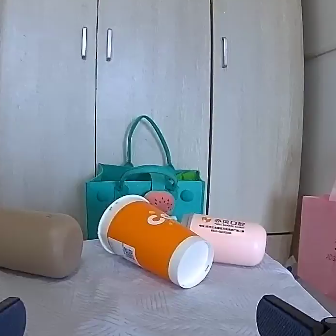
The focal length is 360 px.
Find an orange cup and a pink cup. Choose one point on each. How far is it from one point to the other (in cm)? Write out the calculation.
Orange cup: at (154, 247), depth: about 40.2 cm
Pink cup: at (226, 240), depth: about 44.7 cm
Difference in the image plane: about 9.4 cm
Depth difference = 44.7 - 40.2 = 4.5 cm
Total distance = sqrt(difference in the image plane^2 + depth difference^2) = sqrt(9.4^2 + 4.5^2) = 10.4 cm
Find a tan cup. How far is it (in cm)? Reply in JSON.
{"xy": [33, 243], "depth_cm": 38.5}
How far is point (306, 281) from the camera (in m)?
0.996
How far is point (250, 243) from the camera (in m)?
0.443
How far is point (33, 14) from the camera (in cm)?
89.7
